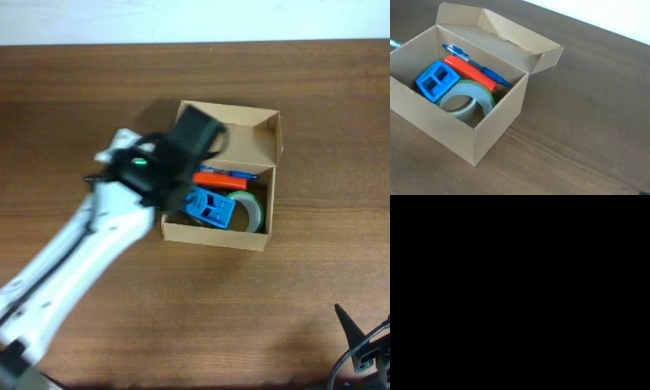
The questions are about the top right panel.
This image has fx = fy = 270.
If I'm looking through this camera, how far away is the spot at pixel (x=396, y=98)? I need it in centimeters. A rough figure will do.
41 centimetres.

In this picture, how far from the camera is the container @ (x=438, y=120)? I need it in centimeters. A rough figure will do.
37 centimetres.

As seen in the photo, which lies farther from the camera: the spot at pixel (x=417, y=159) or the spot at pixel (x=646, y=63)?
The spot at pixel (x=646, y=63).

